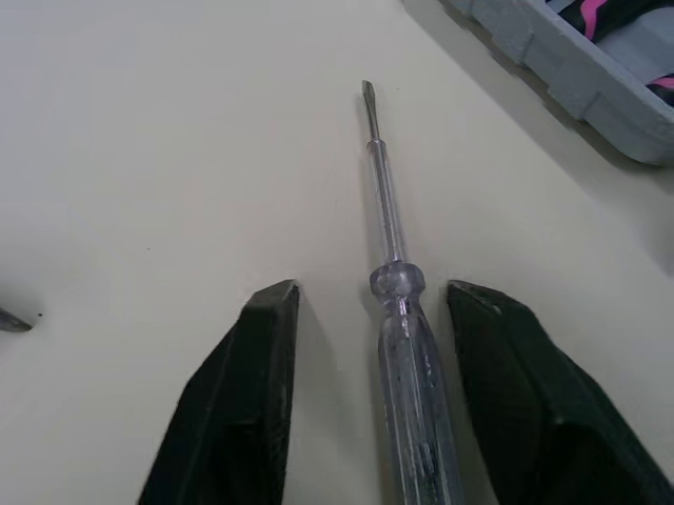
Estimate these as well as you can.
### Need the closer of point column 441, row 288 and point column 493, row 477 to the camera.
Point column 493, row 477

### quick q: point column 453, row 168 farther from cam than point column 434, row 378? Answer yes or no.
Yes

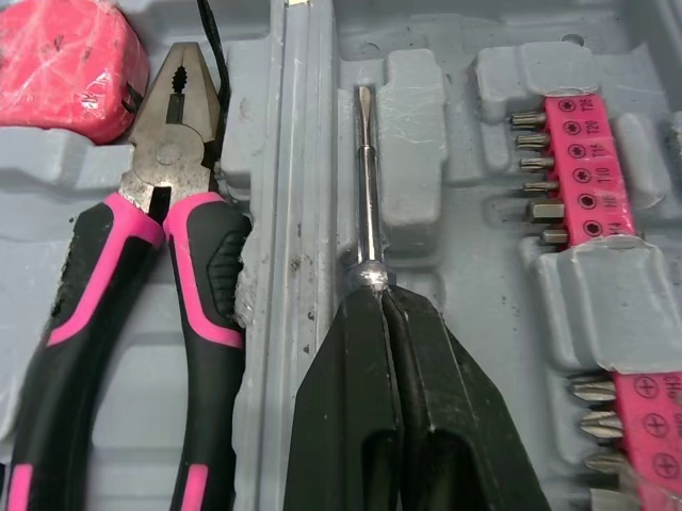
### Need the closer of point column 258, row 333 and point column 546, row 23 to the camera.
Point column 258, row 333

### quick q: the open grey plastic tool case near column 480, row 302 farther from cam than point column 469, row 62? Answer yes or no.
No

